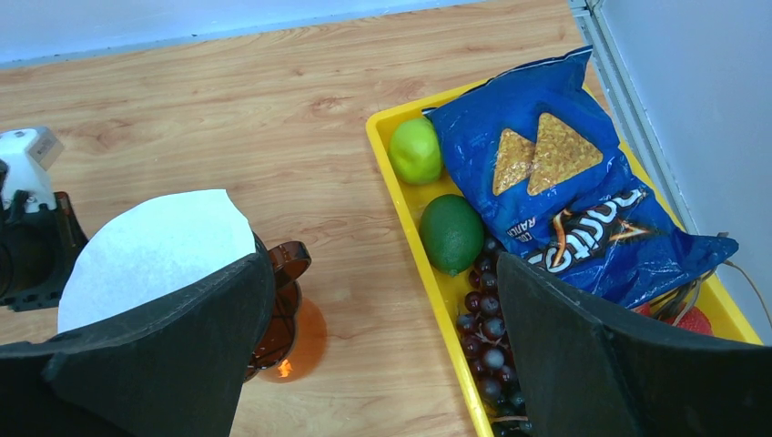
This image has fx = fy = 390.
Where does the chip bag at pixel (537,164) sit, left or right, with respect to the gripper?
Right
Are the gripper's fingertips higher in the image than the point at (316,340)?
Yes
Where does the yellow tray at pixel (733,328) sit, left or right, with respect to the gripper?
Right
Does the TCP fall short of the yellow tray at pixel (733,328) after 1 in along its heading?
Yes
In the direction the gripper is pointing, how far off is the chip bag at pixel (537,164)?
Around 16.9 cm
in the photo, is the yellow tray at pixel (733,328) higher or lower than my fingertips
Lower
